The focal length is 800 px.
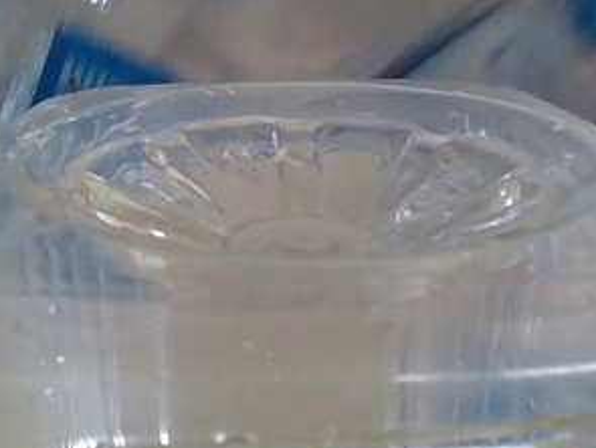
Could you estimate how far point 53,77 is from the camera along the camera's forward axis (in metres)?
0.18

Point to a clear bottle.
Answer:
(328,402)

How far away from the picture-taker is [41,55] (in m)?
0.18

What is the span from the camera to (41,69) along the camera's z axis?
0.18 metres

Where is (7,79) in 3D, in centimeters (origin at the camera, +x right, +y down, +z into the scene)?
(-6.5, -3.2, 17.8)

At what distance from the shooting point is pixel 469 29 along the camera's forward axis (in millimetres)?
254

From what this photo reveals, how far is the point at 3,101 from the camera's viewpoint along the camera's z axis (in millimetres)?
177

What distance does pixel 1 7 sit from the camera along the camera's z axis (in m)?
0.19

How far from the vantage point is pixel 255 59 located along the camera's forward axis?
0.22 meters

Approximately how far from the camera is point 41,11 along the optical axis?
0.20 meters
